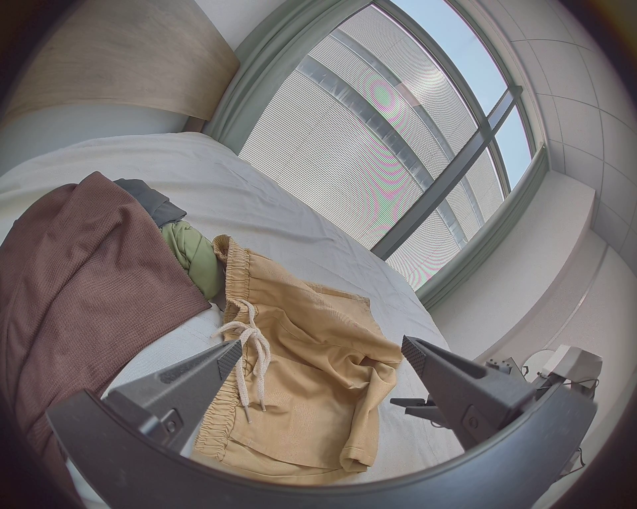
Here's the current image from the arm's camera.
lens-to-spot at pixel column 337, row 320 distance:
0.23 metres
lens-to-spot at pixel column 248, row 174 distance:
0.76 metres
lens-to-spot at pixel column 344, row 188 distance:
1.22 metres
